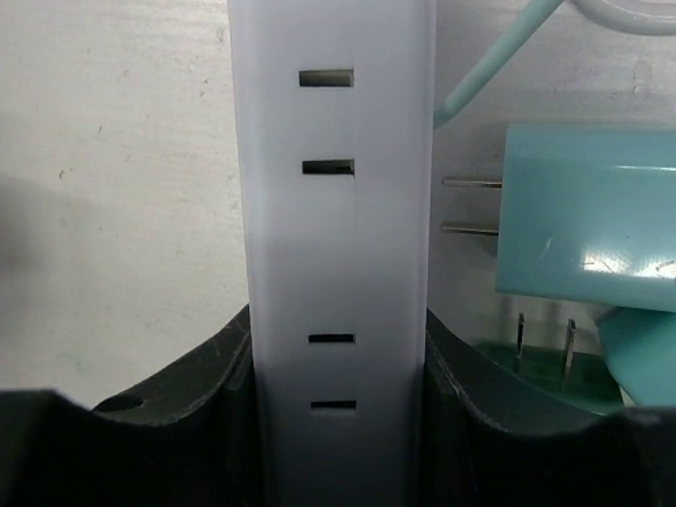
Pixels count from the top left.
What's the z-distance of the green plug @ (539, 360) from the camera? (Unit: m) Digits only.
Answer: 0.15
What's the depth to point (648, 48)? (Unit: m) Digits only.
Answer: 0.13
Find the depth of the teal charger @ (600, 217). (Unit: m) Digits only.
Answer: 0.12
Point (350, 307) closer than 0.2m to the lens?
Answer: Yes
